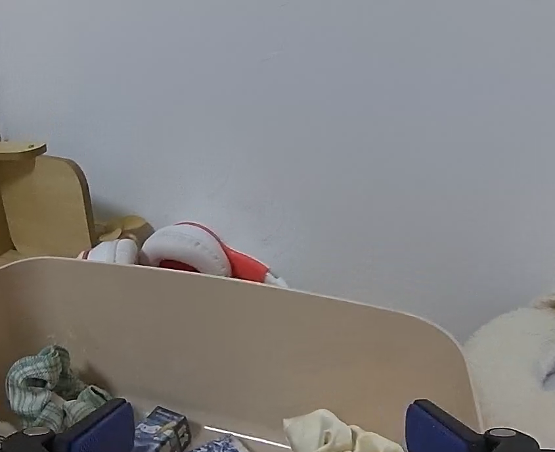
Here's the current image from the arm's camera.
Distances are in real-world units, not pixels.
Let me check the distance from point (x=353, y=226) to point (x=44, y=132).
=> about 35.5 cm
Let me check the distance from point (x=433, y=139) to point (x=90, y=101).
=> about 33.4 cm
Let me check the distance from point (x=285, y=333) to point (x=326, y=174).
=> about 17.4 cm
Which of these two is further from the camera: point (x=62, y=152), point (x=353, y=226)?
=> point (x=62, y=152)
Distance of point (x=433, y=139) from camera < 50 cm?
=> yes
